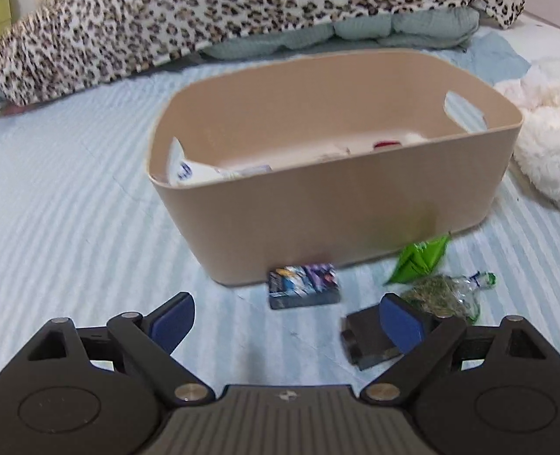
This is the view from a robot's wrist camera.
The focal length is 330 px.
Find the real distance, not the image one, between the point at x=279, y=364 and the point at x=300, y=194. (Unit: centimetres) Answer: Approximately 11.9cm.
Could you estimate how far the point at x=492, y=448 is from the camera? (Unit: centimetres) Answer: Around 3.7cm.
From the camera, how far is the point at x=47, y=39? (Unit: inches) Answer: Maybe 22.3in.
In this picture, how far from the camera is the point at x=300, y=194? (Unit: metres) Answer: That's 0.191m.
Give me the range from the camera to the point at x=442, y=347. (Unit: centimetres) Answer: 7.6cm from the camera.
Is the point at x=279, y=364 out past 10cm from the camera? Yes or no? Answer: yes
